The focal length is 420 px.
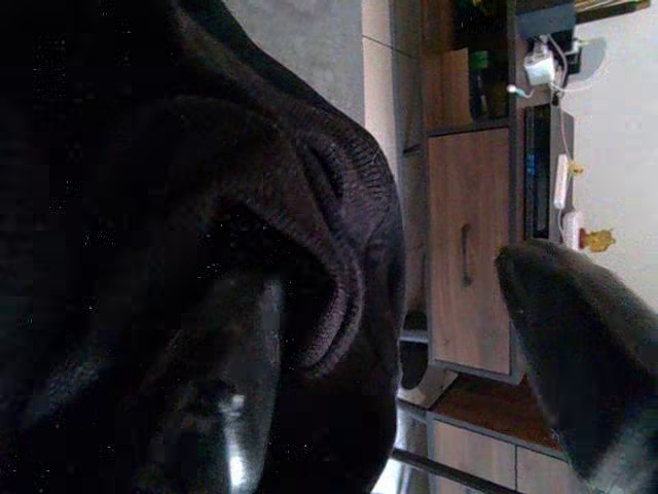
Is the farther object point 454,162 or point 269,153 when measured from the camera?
point 454,162

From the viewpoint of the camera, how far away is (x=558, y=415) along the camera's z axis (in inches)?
2.78

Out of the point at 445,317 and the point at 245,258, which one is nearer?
the point at 245,258

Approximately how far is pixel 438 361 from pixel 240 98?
107.3cm

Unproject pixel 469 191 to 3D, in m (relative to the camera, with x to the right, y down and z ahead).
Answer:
(0.330, -0.117, 0.933)

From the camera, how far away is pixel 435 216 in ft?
3.256

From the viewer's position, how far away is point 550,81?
0.926 meters

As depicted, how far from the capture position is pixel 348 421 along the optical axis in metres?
0.099

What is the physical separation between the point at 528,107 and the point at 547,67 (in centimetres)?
9.6

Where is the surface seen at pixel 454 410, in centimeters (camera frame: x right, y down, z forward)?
(32.7, 41.6, 102.4)

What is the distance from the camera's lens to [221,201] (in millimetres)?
70

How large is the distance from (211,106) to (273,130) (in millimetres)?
13

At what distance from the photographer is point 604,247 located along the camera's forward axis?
1139 millimetres

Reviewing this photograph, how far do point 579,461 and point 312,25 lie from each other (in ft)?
0.922

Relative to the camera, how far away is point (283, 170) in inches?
2.91

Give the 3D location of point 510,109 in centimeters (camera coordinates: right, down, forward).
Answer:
(39.2, -28.1, 85.9)

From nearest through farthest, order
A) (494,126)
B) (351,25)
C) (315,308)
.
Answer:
1. (315,308)
2. (351,25)
3. (494,126)

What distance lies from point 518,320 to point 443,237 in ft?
3.071

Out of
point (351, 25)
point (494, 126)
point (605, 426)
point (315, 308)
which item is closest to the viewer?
point (605, 426)

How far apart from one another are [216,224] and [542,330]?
0.062m

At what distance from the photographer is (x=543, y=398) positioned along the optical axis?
0.250 ft

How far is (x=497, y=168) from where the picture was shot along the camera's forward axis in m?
0.891

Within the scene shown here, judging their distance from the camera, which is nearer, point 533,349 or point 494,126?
point 533,349
